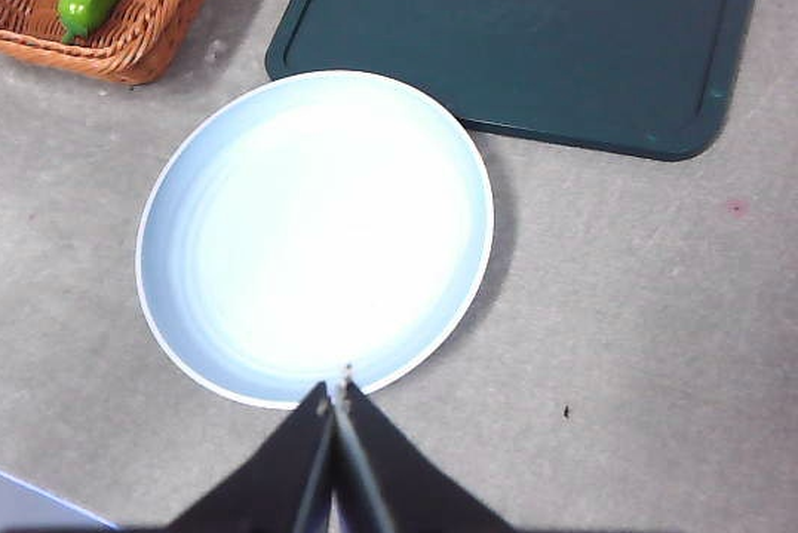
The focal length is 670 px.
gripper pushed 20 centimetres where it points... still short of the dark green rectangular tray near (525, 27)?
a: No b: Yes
b
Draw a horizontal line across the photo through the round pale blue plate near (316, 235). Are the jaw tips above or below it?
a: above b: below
b
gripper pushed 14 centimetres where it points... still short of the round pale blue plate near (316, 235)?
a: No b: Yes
b
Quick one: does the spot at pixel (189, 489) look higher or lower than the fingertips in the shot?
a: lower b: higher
a
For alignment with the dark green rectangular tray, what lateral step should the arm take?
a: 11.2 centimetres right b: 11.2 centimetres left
a
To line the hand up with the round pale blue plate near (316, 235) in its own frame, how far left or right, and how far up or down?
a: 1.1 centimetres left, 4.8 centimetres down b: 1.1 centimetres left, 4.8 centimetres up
a
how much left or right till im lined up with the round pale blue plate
1.1 centimetres left
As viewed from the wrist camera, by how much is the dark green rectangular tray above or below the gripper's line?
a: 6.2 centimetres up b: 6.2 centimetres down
a
